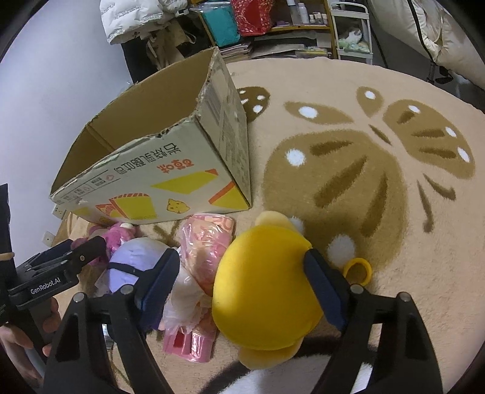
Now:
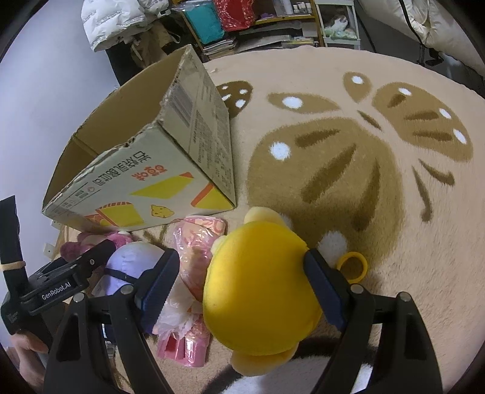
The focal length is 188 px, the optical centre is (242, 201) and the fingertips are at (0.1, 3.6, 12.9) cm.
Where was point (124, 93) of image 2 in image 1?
[146, 87]
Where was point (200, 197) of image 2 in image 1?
[220, 195]
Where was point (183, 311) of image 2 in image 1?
[191, 305]
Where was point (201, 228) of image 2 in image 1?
[211, 224]
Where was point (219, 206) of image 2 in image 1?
[235, 206]
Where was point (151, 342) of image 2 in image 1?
[154, 339]
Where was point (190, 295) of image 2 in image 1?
[199, 289]
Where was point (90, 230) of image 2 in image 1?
[97, 220]
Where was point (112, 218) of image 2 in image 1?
[124, 209]
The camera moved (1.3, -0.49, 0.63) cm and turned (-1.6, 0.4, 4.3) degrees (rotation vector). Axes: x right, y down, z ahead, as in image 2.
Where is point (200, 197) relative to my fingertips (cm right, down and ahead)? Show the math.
In image 1: (220, 195)
Lens distortion: small
With the camera's turn undone = (220, 195) rotated by (1.6, -0.4, -4.3) degrees = (218, 191)
Shift in x = 218 - 200 = 18 px
Pixels from centre = 218 - 242 = -24 px
Depth = (focal length * move right - pixels from centre * move ahead) / shift = (188 * 1.3 - (-24) * 0.63) / 18 = (244.4 - (-15.12)) / 18 = 259.52 / 18 = 14.4 cm
Right of the camera = (x - centre x) * depth / focal length = (200 - 242) * 14.4 / 188 = -3.2 cm
Down from the camera = (y - centre y) * depth / focal length = (197 - 201) * 14.4 / 188 = -0.3 cm
Offset = (right, down, depth) - fingertips = (-3.2, -0.3, 14.4) - (0.1, 3.6, 12.9) = (-3.3, -3.9, 1.5) cm
If I closed now, would that point be between the fingertips? no
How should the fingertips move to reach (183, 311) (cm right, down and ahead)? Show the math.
In image 1: (191, 305)
Lens distortion: too large to triangulate
Estimated depth: about 11.6 cm
Right of the camera: about -4.3 cm
Down from the camera: about 8.2 cm
Offset = (right, down, depth) - fingertips = (-4.3, 8.2, 11.6) - (0.1, 3.6, 12.9) = (-4.4, 4.6, -1.3) cm
If I closed now, would that point be between the fingertips? no
